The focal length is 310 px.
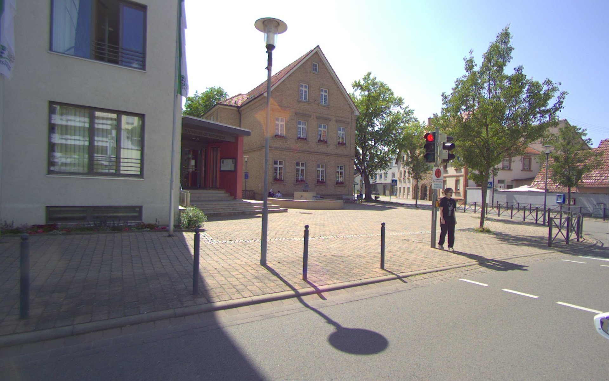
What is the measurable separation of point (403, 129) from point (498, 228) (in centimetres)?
2833

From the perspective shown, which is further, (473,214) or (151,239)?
(473,214)

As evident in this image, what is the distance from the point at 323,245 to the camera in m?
8.06

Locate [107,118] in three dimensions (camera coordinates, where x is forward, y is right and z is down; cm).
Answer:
(973, -622, -221)

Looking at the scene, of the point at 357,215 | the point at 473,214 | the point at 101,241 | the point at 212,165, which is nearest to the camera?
the point at 101,241

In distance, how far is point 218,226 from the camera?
1014 centimetres

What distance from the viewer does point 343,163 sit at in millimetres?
34891

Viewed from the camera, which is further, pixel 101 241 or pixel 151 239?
pixel 151 239

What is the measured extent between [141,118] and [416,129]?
3508 centimetres

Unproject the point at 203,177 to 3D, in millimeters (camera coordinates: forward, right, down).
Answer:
(18981, -6268, -878)

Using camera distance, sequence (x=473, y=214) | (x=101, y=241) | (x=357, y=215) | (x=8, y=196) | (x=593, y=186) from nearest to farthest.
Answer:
(x=101, y=241)
(x=8, y=196)
(x=357, y=215)
(x=473, y=214)
(x=593, y=186)

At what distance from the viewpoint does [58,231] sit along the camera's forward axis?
25.0ft

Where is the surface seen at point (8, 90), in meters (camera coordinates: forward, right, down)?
(8.12, -7.76, -2.54)

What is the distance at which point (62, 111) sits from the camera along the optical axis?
9149 mm

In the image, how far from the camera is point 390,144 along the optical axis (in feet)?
135

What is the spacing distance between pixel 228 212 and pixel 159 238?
249 inches

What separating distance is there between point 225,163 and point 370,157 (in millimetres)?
26481

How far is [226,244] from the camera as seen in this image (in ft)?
25.0

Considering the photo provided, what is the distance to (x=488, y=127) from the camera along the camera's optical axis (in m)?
14.5

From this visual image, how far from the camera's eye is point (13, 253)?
5.72 m

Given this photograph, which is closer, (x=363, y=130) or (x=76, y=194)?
(x=76, y=194)

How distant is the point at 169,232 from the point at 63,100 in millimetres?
4703

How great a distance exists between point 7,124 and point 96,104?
81.9 inches
